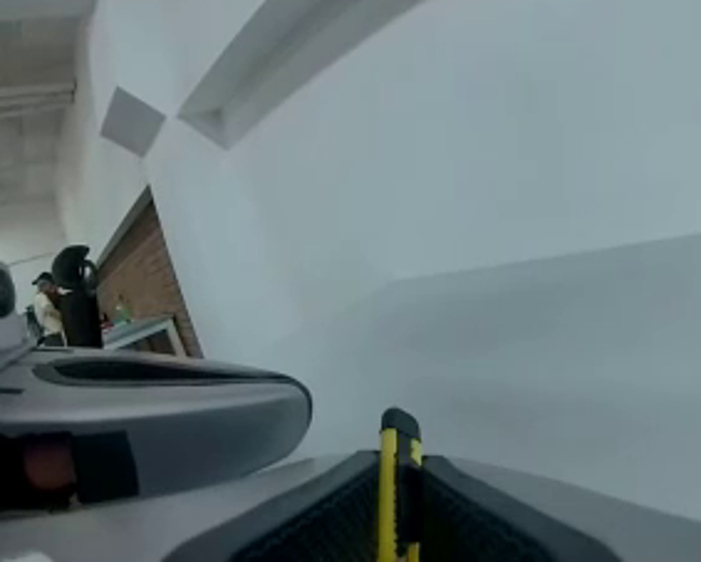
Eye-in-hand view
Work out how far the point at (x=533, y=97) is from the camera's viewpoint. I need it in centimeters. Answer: About 52.7 cm from the camera.
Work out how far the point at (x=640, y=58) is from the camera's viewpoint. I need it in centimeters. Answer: About 39.1 cm from the camera.
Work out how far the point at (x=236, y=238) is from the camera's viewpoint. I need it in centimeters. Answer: About 124.2 cm from the camera.
